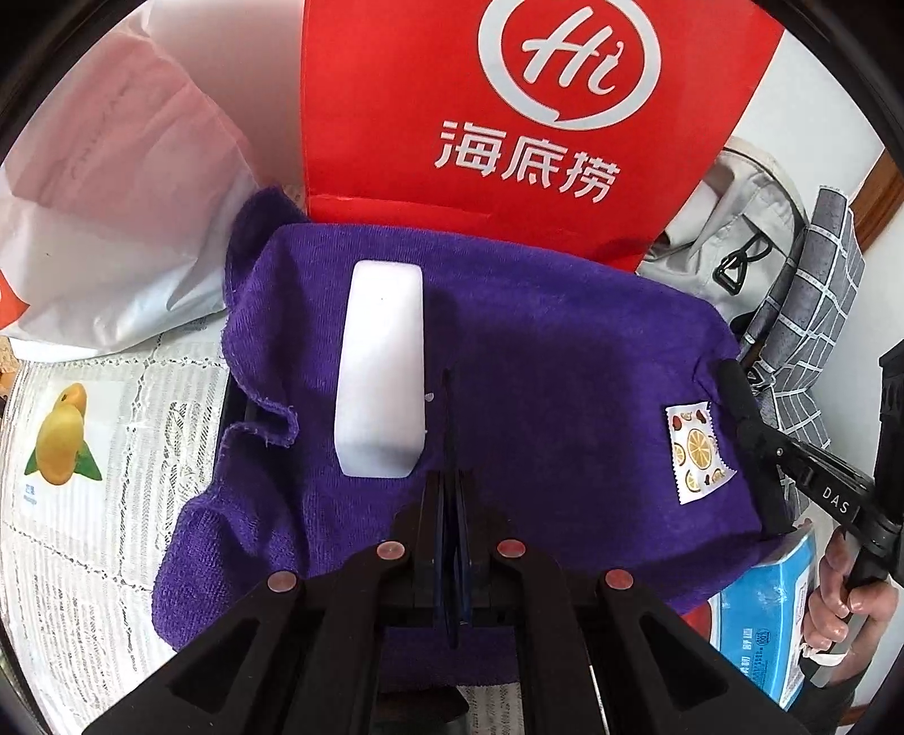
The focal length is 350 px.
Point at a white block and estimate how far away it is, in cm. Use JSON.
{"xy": [382, 368], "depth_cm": 11.5}
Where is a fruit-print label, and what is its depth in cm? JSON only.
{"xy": [698, 447], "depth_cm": 18.7}
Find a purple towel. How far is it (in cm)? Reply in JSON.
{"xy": [537, 362], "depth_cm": 19.2}
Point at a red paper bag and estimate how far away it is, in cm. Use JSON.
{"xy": [509, 113], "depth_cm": 11.6}
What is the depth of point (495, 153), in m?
0.136
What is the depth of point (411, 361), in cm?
11.9
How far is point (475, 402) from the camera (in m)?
0.173
